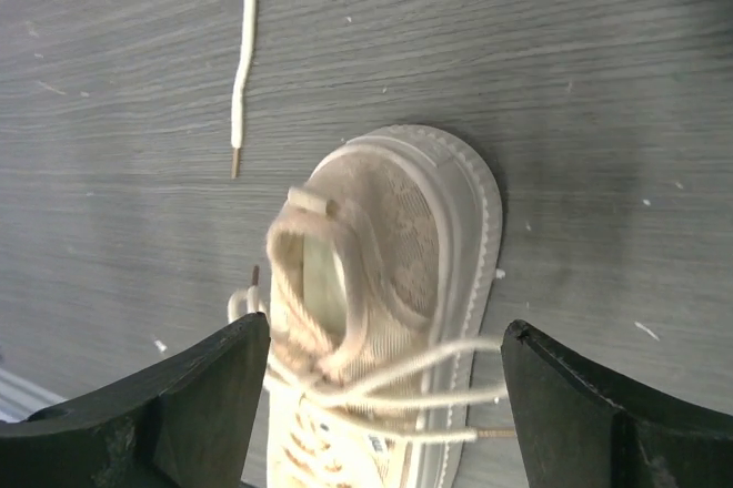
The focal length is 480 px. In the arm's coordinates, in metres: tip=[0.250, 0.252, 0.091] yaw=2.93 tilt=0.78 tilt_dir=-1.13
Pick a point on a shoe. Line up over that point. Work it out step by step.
Shoe: pixel (383, 233)
Where the gripper would land: (422, 305)
Gap right in the image ≈ -0.011 m
Gap up in the image ≈ 0.026 m
Image right, in the arm's axes = (cos(yaw), sin(yaw)) = (cos(2.93), sin(2.93)) = (-0.978, 0.210)
Image up, in the arm's axes = (-sin(yaw), cos(yaw)) = (-0.210, -0.978)
Move = gap right × image right + gap up × image up = -0.011 × (-0.978, 0.210) + 0.026 × (-0.210, -0.978) = (0.005, -0.028) m
Target = tip + move = (0.250, 0.252) + (0.005, -0.028) = (0.255, 0.224) m
Distance to move = √(0.005² + (-0.028)²) = 0.028 m
Already lined up (within 0.02 m)? 0.028 ≥ 0.02, so no
